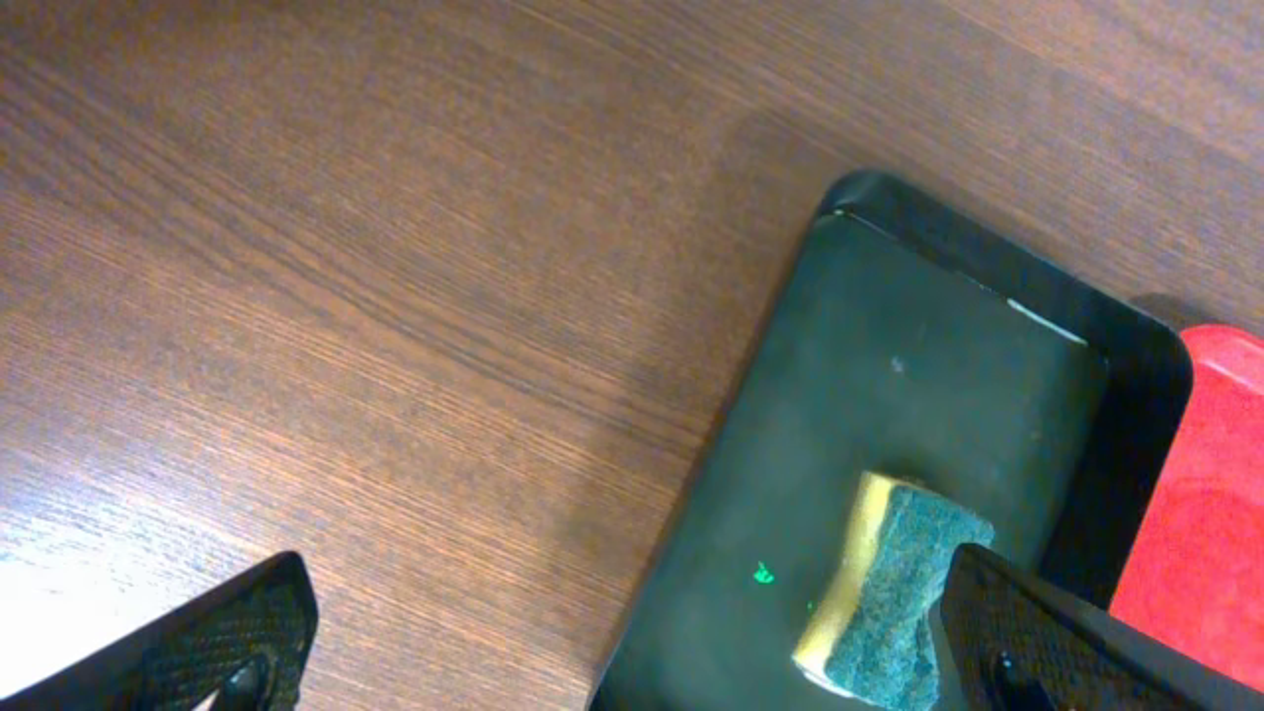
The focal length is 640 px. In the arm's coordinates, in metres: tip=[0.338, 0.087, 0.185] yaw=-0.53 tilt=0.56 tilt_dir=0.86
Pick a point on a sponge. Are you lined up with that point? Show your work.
Sponge: at (862, 652)
Spot straight below the gripper: (582, 473)
Gap right in the picture ~ 0.116 m
Gap up in the picture ~ -0.072 m
Picture right, in the arm's axes = (cos(yaw), sin(yaw)) = (cos(-0.53), sin(-0.53)) = (0.863, -0.506)
Picture up, in the arm's axes = (-sin(yaw), cos(yaw)) = (0.506, 0.863)
Move = gap right * picture right + gap up * picture up = 0.116 * (0.863, -0.506) + (-0.072) * (0.506, 0.863) = (0.064, -0.121) m
Goal = tip + move = (0.338, 0.087) + (0.064, -0.121) = (0.402, -0.034) m
Length of the move = sqrt(0.064**2 + (-0.121)**2) = 0.137 m
Lined up (within 0.02 m)? 0.137 >= 0.02, so no
